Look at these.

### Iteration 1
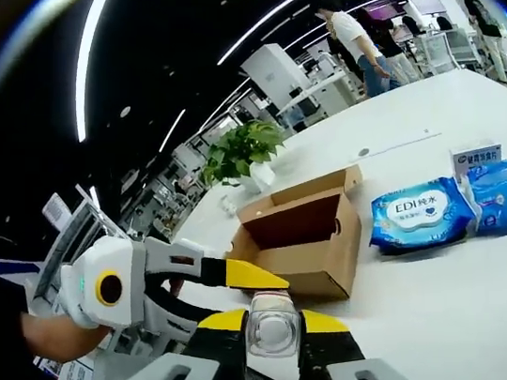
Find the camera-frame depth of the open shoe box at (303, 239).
0.428 meters
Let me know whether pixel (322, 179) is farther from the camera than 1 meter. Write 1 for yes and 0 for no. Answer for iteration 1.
0

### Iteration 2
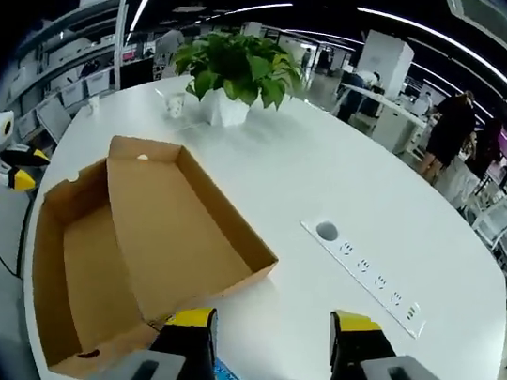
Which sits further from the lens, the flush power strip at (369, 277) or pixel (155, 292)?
the flush power strip at (369, 277)
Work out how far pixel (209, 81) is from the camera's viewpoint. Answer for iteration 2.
0.403 meters
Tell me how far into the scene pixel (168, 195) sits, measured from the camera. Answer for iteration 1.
6.220 meters
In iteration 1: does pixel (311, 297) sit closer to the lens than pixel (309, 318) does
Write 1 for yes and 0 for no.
0
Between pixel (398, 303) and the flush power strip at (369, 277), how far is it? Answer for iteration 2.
0.073 meters
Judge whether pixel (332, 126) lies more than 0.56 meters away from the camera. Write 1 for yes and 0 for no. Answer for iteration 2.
1
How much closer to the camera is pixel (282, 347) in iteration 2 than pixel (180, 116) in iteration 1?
5.200 meters
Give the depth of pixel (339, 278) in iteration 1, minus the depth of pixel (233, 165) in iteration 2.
-0.198 meters
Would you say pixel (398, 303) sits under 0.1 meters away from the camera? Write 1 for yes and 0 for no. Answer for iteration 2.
0
